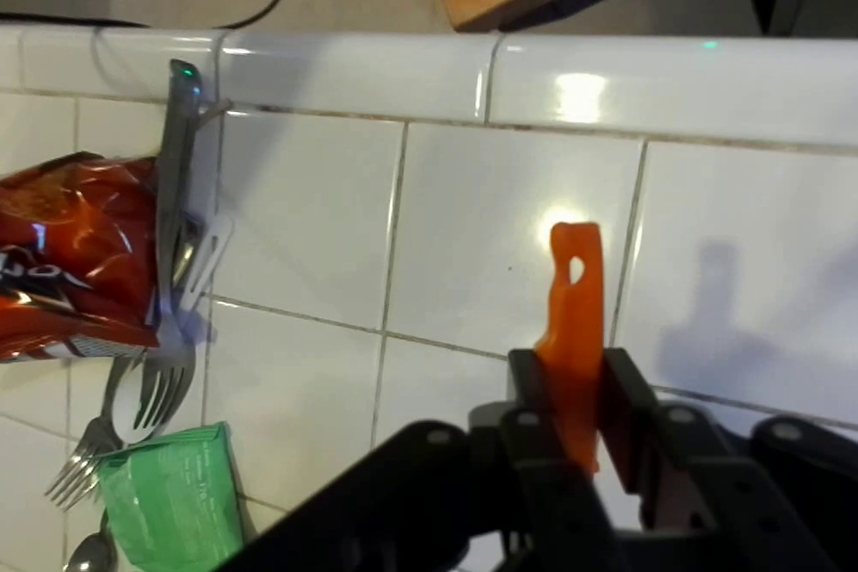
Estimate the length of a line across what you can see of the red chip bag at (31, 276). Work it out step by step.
True size ≈ 10.8 cm
Edge pixels: (19, 172), (42, 358)
Apparent size = √((42 - 19)² + (358 - 172)²) = 187 px
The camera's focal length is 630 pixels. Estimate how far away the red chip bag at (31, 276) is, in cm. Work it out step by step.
Depth = focal length · true size / apparent size = 630 · 10.8 / 187 = 36.4 cm
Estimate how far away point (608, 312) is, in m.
0.274
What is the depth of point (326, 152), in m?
0.321
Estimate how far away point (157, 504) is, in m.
0.366
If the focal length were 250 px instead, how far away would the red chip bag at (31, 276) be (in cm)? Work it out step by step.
Depth = focal length · true size / apparent size = 250 · 10.8 / 187 = 14.4 cm
